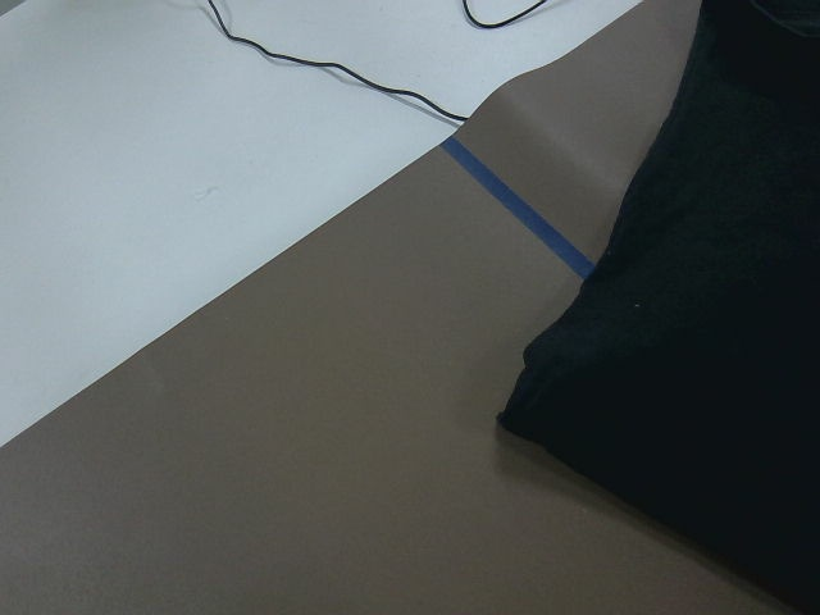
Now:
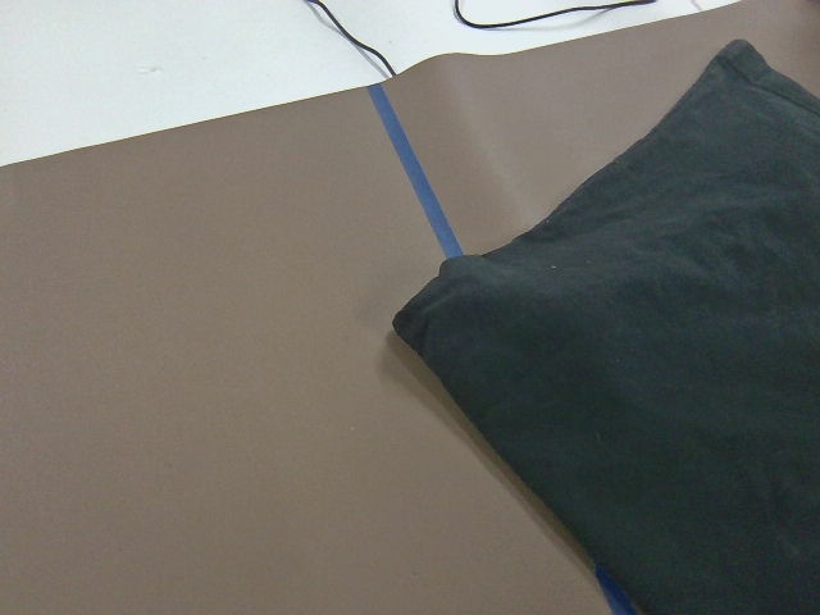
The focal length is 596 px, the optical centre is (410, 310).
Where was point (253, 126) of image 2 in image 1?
[348, 228]
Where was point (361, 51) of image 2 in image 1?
[397, 97]
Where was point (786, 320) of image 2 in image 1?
out of view
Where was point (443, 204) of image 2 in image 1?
[572, 242]
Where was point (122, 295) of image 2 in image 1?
[300, 448]
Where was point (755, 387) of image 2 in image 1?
out of view
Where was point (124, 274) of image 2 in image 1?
[293, 426]
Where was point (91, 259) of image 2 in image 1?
[256, 420]
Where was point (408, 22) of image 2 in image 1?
[427, 49]
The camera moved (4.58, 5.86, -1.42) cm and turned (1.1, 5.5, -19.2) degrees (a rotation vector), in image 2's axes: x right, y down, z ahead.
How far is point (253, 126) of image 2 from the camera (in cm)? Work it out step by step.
Match in image 1: (348, 228)
Lens distortion: small
Corrected for the turn = (348, 228) rotated by (-1.1, -5.5, 19.2) degrees = (320, 213)
Disparity in y = 213 − 126 = 87 px
Pixels from centre = 213 − 310 = -97 px
Depth = (focal length × move down − pixels from centre × move ahead) / disparity = (596 × 5.86 − (-97) × (-1.42)) / 87 = (3492.56 − 137.74) / 87 = 3354.82 / 87 = 38.6 cm
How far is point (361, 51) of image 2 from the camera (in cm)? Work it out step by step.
Match in image 1: (397, 97)
Lens distortion: small
Corrected for the turn = (397, 97) rotated by (-1.1, -5.5, 19.2) degrees = (410, 107)
Disparity in y = 107 − 51 = 56 px
Pixels from centre = 107 − 310 = -203 px
Depth = (focal length × move down − pixels from centre × move ahead) / disparity = (596 × 5.86 − (-203) × (-1.42)) / 56 = (3492.56 − 288.26) / 56 = 3204.3 / 56 = 57.2 cm
